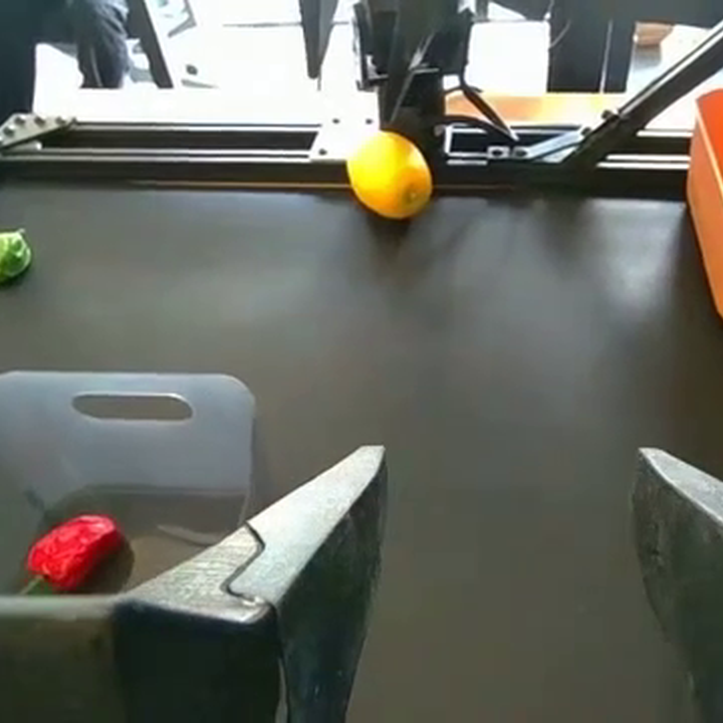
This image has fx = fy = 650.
- The lemon left of the gripper? Reply YES or NO.
- YES
- Align with the small red pepper: left or right?
- left
- Project the fingertip-to-small red pepper vector onto the approach axis: how long is it?
- 15.5 centimeters
